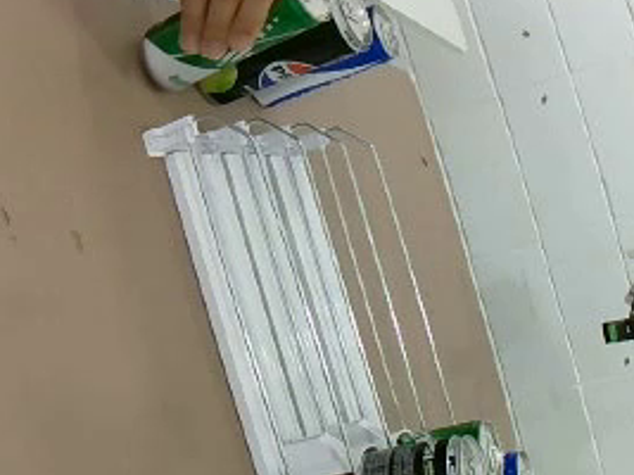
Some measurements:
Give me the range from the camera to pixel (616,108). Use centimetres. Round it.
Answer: approximately 124 cm
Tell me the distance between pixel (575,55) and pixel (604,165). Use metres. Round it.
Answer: approximately 0.17 m
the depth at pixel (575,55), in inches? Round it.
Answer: approximately 49 in
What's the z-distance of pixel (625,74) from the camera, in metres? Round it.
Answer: approximately 1.23 m
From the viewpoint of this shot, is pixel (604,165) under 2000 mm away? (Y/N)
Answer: Y
